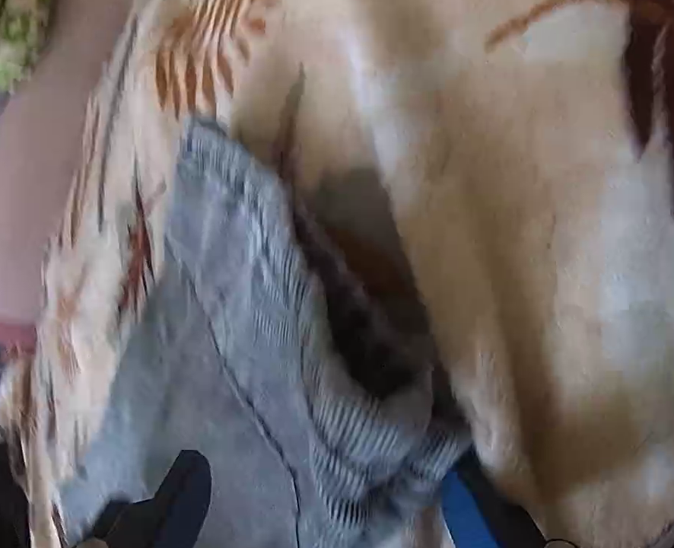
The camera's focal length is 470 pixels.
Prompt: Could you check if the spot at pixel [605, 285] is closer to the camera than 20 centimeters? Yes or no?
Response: yes

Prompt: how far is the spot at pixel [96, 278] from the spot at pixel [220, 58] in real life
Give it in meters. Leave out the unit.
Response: 0.238

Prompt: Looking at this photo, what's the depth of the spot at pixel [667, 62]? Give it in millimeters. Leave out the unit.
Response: 78

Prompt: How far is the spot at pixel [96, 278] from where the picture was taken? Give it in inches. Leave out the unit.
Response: 14.9

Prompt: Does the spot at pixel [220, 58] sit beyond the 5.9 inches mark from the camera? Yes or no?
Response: yes

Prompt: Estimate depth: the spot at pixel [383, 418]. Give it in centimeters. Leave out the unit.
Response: 9.9

